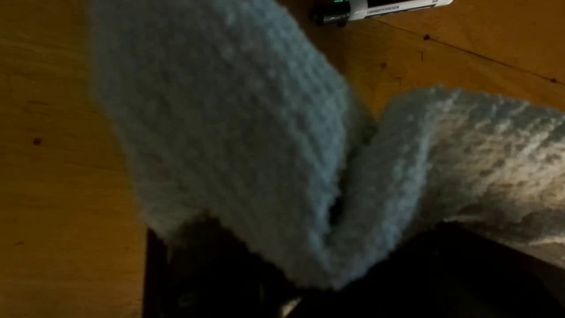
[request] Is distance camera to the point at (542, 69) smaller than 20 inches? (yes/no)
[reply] Yes
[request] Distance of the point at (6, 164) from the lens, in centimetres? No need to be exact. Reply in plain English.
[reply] Seen from the camera, the point at (6, 164) lies at a depth of 20 centimetres.
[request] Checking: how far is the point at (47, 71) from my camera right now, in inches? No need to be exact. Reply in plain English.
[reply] From the lens, the point at (47, 71) is about 8 inches away.
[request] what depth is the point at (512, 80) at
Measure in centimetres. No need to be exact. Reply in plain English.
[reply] The distance between the lens and the point at (512, 80) is 29 centimetres.
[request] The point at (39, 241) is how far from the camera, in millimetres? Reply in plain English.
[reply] The range from the camera to the point at (39, 241) is 206 millimetres.
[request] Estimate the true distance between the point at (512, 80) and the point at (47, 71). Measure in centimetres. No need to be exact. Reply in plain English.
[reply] A straight line from the point at (512, 80) to the point at (47, 71) would be 37 centimetres long.
